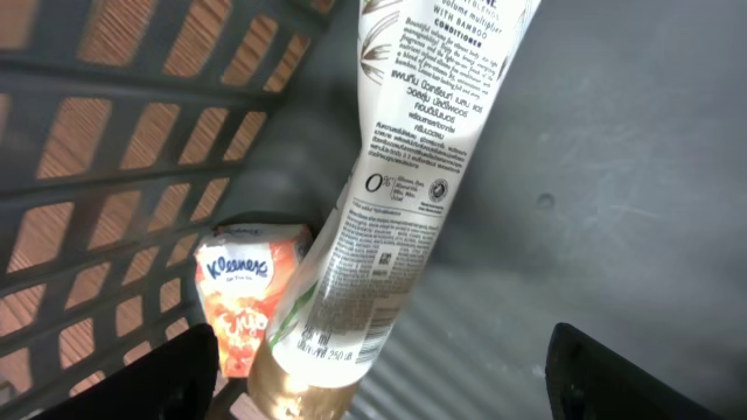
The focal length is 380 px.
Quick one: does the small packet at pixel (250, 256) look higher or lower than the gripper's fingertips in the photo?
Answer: Higher.
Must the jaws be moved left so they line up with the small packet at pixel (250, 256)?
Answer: Yes.
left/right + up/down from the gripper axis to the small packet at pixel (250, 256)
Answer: Left by 5.8 cm / down by 2.5 cm.
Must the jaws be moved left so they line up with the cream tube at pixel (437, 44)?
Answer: No.
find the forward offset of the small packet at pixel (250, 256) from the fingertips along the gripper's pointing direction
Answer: ~8.0 cm.
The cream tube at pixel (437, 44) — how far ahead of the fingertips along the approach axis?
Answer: ~5.3 cm.
